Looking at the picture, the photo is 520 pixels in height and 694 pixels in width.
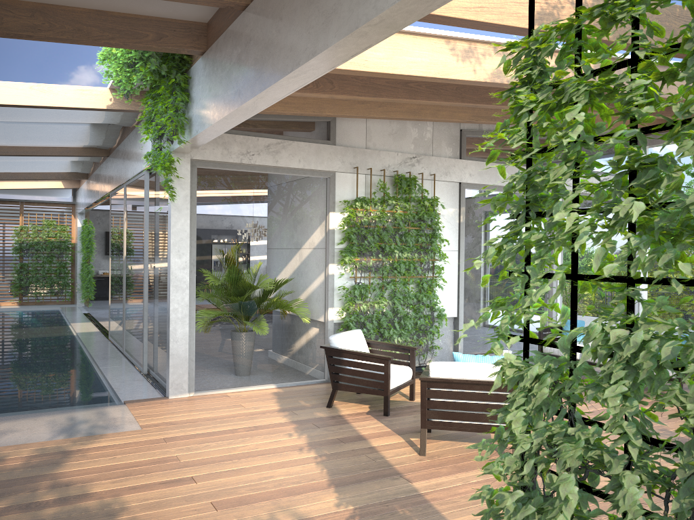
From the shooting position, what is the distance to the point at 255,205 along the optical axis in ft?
23.3

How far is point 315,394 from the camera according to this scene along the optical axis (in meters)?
6.89

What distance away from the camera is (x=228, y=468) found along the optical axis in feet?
14.7

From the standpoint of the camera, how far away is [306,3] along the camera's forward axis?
11.3 ft

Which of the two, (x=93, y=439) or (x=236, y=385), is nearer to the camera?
(x=93, y=439)

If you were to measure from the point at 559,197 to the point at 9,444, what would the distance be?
196 inches

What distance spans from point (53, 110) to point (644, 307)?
8.11 meters

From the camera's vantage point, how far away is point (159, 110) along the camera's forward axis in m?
6.05

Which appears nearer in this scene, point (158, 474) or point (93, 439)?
point (158, 474)

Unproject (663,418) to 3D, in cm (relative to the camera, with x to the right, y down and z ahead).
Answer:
(319, 160, 606)

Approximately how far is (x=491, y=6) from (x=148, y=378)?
6047mm

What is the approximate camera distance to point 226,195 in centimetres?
693

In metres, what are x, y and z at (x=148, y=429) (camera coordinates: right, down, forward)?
(-1.79, 1.54, 5.44)

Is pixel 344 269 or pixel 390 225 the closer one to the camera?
pixel 344 269

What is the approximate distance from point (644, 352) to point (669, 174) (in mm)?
474

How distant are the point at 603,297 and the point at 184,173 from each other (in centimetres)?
712

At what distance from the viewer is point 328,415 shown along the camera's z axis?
19.7 feet

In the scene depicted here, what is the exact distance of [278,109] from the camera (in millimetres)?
6624

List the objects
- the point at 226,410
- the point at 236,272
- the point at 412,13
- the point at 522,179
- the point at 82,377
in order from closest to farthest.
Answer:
the point at 522,179 → the point at 412,13 → the point at 226,410 → the point at 236,272 → the point at 82,377

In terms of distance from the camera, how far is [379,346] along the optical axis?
6.85 metres

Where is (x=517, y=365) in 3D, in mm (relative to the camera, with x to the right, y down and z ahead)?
(600, 374, 2117)

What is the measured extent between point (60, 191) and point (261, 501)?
55.4 feet

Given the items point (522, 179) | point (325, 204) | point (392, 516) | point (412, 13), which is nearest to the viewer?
point (522, 179)
